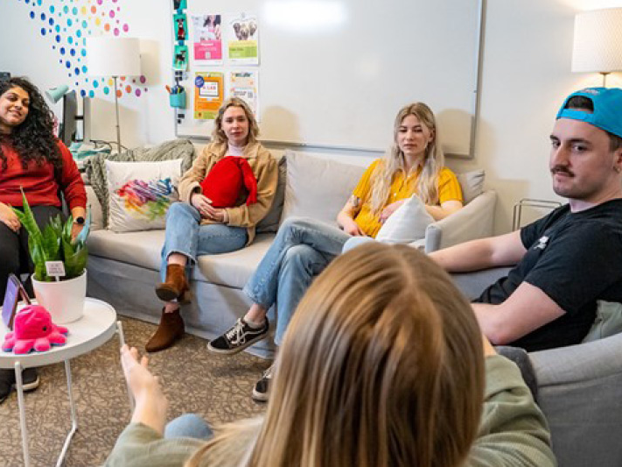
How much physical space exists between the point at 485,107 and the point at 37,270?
2.07m

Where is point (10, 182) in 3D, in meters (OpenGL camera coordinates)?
(-1.44, 0.24, -2.97)

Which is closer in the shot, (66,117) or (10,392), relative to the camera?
(10,392)

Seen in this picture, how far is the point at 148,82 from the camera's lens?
3984mm

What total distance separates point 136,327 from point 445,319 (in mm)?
2739

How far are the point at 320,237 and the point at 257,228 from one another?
2.89 ft

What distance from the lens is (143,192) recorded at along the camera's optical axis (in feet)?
10.9

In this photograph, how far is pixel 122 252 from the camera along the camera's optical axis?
3170 millimetres

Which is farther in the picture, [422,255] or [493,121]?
[493,121]

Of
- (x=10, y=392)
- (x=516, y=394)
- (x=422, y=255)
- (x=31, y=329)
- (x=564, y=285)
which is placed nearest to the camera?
(x=422, y=255)

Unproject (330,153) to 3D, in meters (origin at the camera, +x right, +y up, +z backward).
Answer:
(0.10, 0.43, -3.42)

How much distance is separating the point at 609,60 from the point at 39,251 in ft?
6.95

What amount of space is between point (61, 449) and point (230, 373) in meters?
0.76

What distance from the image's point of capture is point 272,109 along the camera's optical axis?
11.6ft

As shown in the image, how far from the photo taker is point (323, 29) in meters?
3.29

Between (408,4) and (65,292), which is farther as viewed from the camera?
(408,4)

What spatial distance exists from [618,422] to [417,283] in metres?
0.94

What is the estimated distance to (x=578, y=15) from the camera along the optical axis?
2.42 meters

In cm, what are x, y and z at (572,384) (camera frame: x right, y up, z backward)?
(53, -31, -130)

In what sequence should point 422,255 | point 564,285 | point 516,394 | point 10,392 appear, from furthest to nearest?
point 10,392, point 564,285, point 516,394, point 422,255

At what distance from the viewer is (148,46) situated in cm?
392

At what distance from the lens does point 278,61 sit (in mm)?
3461

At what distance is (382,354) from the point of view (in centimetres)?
63
